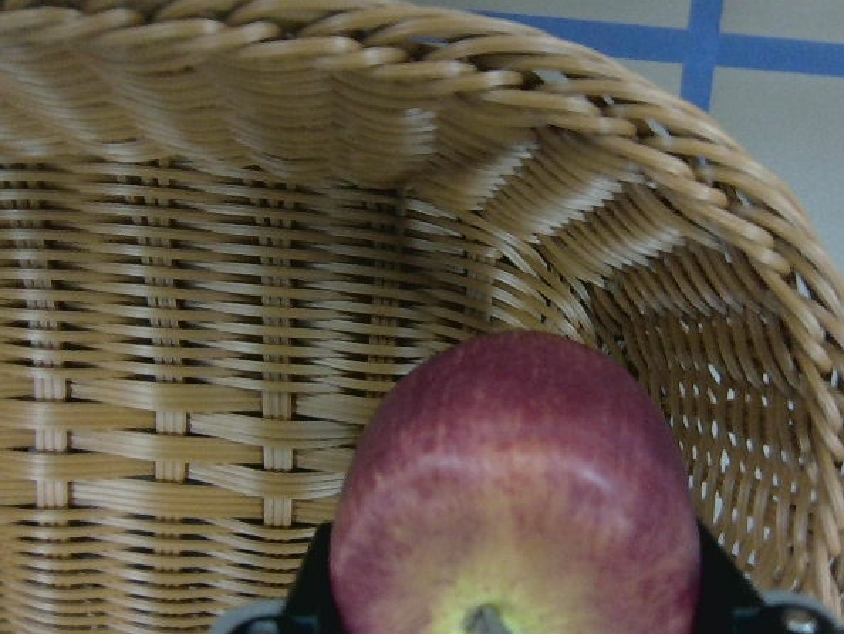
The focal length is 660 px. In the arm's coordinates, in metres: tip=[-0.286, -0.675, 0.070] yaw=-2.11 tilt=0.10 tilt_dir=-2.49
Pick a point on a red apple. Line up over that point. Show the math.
Red apple: at (516, 515)
Going straight down, the gripper lands at: (478, 462)
Offset right in the image ≈ -0.005 m, ignoring height (the point only appears right of the landing spot because of the viewpoint)
Offset up in the image ≈ 0.031 m, ignoring height (the point only appears below the landing spot because of the viewpoint)
Image right, in the arm's axes = (cos(yaw), sin(yaw)) = (cos(-2.11), sin(-2.11)) = (-0.513, -0.858)
Image up, in the arm's axes = (-sin(yaw), cos(yaw)) = (0.858, -0.513)
Move = offset right · image right + offset up · image up = -0.005 · (-0.513, -0.858) + 0.031 · (0.858, -0.513) = (0.029, -0.012) m
Goal = tip + move = (-0.286, -0.675) + (0.029, -0.012) = (-0.257, -0.687) m
Distance to move = √(0.029² + (-0.012)²) = 0.031 m
Lined up before the move (within 0.02 m)? 0.031 ≥ 0.02, so no
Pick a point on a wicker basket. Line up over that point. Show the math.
Wicker basket: at (279, 188)
Going straight down, the gripper lands at: (478, 462)
Offset right in the image ≈ -0.056 m
Offset up in the image ≈ 0.089 m
Image right, in the arm's axes = (cos(yaw), sin(yaw)) = (cos(-2.11), sin(-2.11)) = (-0.513, -0.858)
Image up, in the arm's axes = (-sin(yaw), cos(yaw)) = (0.858, -0.513)
Move = offset right · image right + offset up · image up = -0.056 · (-0.513, -0.858) + 0.089 · (0.858, -0.513) = (0.105, 0.002) m
Goal = tip + move = (-0.286, -0.675) + (0.105, 0.002) = (-0.181, -0.673) m
Distance to move = √(0.105² + 0.002²) = 0.105 m
Lined up before the move (within 0.02 m)? 0.105 ≥ 0.02, so no
